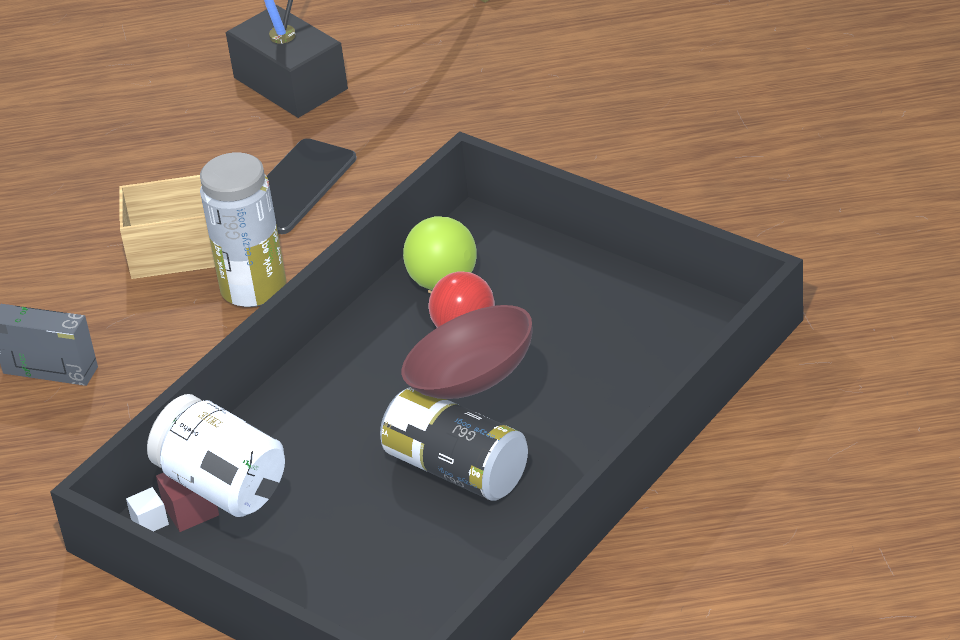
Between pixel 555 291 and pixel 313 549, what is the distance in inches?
15.58

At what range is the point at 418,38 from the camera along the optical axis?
284.7cm

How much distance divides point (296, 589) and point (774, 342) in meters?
0.514

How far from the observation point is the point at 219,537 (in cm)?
228.0

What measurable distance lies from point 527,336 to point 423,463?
0.146 m

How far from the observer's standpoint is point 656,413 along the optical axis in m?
2.246

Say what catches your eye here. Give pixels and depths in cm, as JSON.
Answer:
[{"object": "can", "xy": [454, 443], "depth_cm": 225.9}, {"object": "box", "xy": [46, 345], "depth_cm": 243.2}]

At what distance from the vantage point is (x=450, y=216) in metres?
2.597

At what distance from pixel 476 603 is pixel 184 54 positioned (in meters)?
0.989

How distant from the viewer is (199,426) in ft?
7.297

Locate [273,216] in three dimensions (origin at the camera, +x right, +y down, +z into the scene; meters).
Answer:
(-0.199, -0.100, 2.477)

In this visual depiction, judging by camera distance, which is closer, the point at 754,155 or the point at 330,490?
the point at 330,490

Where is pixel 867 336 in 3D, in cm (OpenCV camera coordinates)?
(36.4, 1.5, 240.9)

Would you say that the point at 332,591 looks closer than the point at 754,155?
Yes

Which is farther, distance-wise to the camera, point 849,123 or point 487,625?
point 849,123

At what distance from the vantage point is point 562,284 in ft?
8.205

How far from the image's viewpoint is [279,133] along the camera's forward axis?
2735 mm

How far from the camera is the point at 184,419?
7.316 ft
